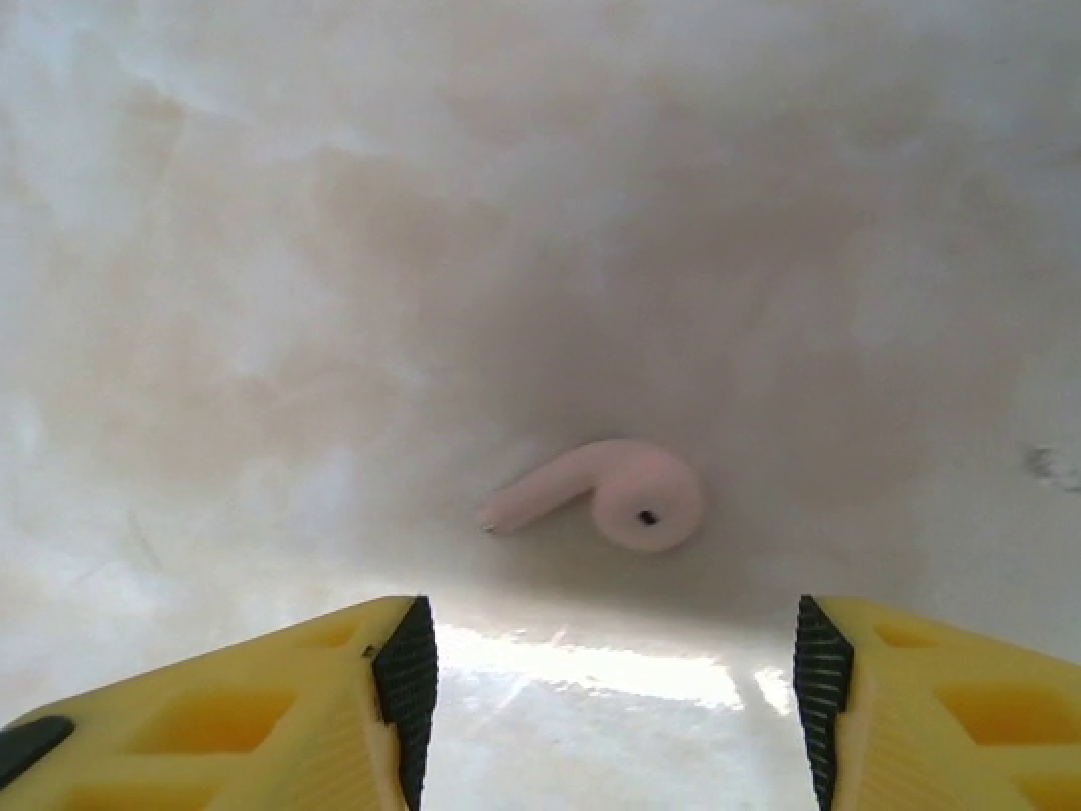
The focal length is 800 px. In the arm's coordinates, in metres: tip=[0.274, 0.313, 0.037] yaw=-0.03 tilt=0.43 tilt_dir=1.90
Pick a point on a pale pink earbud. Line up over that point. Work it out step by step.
Pale pink earbud: pixel (602, 494)
Going straight down, the gripper lands at: (644, 559)
Offset right in the image ≈ -0.006 m
Offset up in the image ≈ 0.010 m
Image right, in the arm's axes = (cos(yaw), sin(yaw)) = (cos(-0.03), sin(-0.03)) = (1.000, -0.030)
Image up, in the arm's axes = (-sin(yaw), cos(yaw)) = (0.030, 1.000)
Move = offset right × image right + offset up × image up = -0.006 × (1.000, -0.030) + 0.010 × (0.030, 1.000) = (-0.006, 0.010) m
Target = tip + move = (0.274, 0.313) + (-0.006, 0.010) = (0.268, 0.323) m
Length of the move = √((-0.006)² + 0.010²) = 0.012 m
Lined up to begin with (within 0.02 m)? 0.012 < 0.02, so yes
